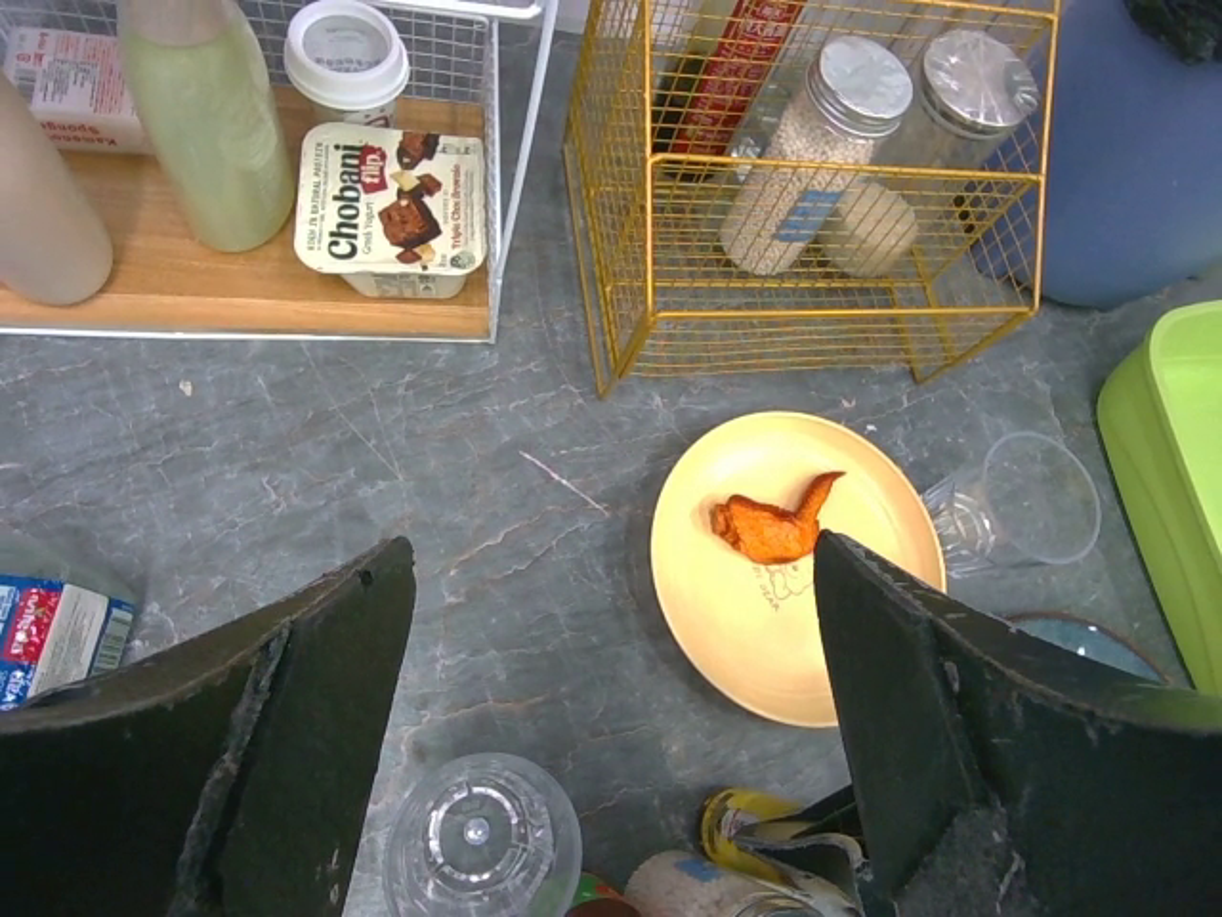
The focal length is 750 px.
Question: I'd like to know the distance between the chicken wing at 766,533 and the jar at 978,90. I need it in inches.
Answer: 10.9

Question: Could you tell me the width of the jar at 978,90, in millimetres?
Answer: 55

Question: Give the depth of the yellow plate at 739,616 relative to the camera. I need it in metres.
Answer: 0.467

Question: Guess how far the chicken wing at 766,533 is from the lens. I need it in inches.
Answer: 18.4

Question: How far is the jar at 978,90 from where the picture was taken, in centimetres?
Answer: 40.5

